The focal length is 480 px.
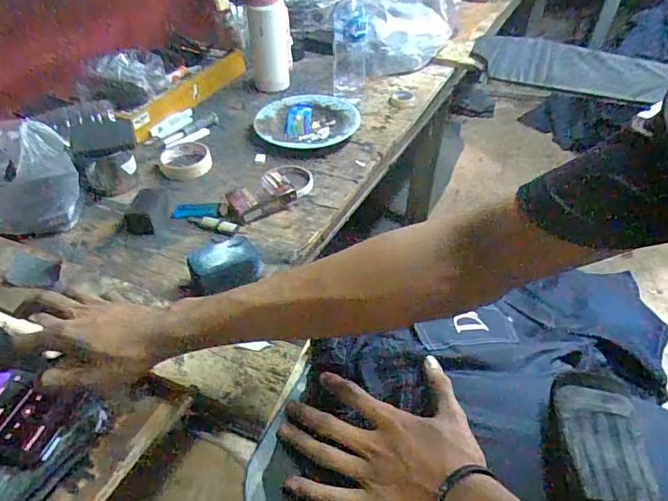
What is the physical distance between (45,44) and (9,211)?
365mm

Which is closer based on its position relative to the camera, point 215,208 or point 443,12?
point 215,208

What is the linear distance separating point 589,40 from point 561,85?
1638mm

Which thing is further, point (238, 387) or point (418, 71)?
point (418, 71)

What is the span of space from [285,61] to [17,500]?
3.458 feet

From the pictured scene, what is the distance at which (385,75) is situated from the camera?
106.9cm

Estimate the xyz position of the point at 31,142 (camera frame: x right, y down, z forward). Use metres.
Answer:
(-0.376, -0.135, 0.591)

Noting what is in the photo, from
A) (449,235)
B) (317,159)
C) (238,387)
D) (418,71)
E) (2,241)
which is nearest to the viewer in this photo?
(449,235)

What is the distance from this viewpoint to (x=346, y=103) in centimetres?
96.6

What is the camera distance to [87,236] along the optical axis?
27.34 inches

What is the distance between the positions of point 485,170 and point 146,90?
1.897 m

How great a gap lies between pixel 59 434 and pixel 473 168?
2.252 m

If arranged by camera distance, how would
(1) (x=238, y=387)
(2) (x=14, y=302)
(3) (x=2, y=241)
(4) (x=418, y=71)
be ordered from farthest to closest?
(4) (x=418, y=71) > (3) (x=2, y=241) > (2) (x=14, y=302) > (1) (x=238, y=387)

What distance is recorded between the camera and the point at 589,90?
1035 mm

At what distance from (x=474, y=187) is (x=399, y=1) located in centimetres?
135.9

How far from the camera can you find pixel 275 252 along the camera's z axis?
2.125 feet

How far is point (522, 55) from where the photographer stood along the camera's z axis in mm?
1182

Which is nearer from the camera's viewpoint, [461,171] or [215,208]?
[215,208]

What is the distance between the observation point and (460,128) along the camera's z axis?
2502 mm

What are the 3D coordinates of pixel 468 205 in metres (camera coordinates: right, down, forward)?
(0.636, -0.213, 2.246)

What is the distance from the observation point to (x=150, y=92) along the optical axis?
0.888 m

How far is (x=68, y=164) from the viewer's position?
0.645 m

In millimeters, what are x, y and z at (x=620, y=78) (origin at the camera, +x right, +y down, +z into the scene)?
(614, -369, 1022)
